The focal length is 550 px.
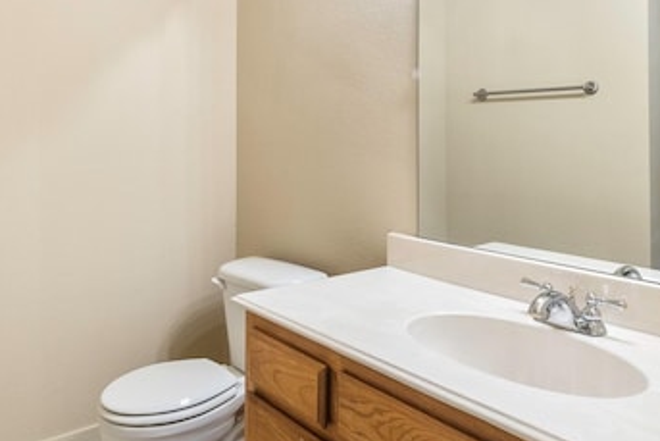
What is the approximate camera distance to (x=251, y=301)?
50.8 inches

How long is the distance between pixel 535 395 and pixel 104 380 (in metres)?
1.74

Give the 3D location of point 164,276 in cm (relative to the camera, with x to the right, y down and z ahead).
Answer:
(-64, 20, 222)

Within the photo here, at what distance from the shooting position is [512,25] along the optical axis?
1368 millimetres

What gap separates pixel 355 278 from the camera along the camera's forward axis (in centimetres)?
150

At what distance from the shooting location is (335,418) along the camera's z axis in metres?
1.09

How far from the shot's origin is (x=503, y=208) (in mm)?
1442

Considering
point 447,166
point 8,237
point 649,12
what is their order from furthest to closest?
point 8,237 > point 447,166 > point 649,12

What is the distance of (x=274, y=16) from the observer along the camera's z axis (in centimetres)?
204

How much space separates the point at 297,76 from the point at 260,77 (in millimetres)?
242

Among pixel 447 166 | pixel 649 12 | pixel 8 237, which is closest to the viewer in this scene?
pixel 649 12

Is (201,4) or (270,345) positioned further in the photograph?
(201,4)

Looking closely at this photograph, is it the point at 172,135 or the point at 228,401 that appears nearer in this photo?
the point at 228,401

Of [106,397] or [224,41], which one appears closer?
[106,397]

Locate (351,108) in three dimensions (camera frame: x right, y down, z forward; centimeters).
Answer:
(7, -37, 177)

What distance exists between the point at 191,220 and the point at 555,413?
67.5 inches

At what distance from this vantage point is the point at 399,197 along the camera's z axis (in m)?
1.66

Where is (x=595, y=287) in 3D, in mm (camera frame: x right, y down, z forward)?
(555, 134, 1184)

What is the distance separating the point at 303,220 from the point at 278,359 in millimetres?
839

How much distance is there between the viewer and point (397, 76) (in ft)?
5.31

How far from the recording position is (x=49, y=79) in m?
1.85

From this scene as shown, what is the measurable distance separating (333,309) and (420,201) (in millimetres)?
511

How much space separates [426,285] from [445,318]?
22 cm
